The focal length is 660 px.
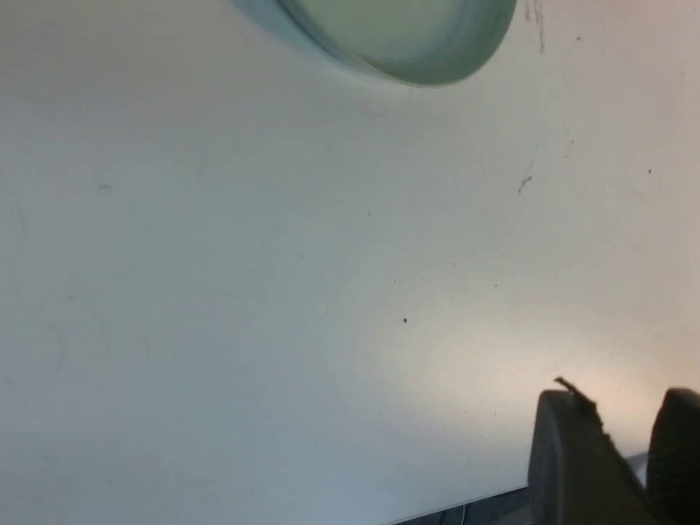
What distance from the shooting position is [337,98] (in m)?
0.297

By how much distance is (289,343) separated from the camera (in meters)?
0.278

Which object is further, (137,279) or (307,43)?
(307,43)

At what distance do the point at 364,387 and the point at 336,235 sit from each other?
72 millimetres

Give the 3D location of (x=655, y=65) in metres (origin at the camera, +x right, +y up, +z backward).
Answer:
(0.237, 0.153, -0.511)

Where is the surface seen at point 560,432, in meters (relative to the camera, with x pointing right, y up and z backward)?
(0.032, -0.026, -0.099)

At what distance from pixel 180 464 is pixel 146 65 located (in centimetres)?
14.6

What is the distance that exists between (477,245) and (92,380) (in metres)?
0.214

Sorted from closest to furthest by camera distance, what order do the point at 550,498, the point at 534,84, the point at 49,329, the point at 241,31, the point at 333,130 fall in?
the point at 550,498
the point at 49,329
the point at 241,31
the point at 333,130
the point at 534,84

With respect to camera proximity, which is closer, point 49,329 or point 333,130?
point 49,329

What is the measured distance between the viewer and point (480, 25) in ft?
1.151

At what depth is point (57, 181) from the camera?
0.714 ft

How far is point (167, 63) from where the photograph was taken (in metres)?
0.243

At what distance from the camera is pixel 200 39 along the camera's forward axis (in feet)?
0.828

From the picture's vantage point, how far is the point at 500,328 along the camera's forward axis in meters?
0.374

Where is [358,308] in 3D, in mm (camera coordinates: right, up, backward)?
(4, -21, -303)

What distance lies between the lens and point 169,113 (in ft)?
0.800

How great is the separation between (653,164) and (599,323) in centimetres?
14.5

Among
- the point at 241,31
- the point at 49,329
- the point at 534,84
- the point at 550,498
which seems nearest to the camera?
the point at 550,498

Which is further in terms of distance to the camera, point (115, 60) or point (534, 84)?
point (534, 84)

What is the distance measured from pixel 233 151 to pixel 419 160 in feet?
0.355

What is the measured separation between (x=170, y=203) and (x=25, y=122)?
5.4 cm

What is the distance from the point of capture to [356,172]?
304 millimetres
